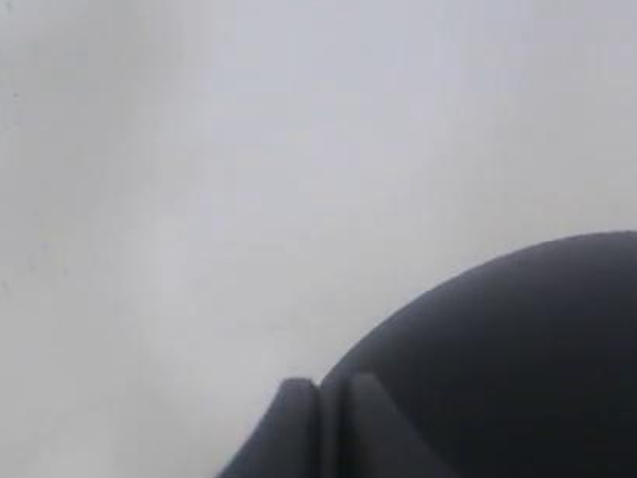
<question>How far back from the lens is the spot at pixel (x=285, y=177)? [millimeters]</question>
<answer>604 millimeters</answer>
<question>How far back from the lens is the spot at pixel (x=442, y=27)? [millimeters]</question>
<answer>636 millimeters</answer>
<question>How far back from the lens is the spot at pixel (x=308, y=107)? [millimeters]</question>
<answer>595 millimeters</answer>
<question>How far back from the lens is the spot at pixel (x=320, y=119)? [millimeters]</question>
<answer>604 millimeters</answer>
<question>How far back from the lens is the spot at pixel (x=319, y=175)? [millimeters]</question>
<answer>621 millimeters</answer>
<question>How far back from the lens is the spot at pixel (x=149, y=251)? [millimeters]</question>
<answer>565 millimeters</answer>
